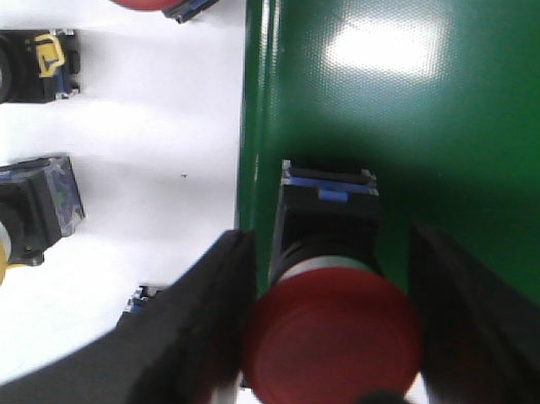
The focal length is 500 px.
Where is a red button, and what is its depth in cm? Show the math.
Position in the image: (332, 335)
Endpoints: (243, 342), (421, 342)
Span in pixels = 421 - 243 = 178 px
Actual span ~ 3.8 cm
Depth = focal length * actual span / span in pixels = 500 * 3.8 / 178 = 10.7 cm
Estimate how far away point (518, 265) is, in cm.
19.1
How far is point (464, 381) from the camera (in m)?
0.088
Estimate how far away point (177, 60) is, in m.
0.234
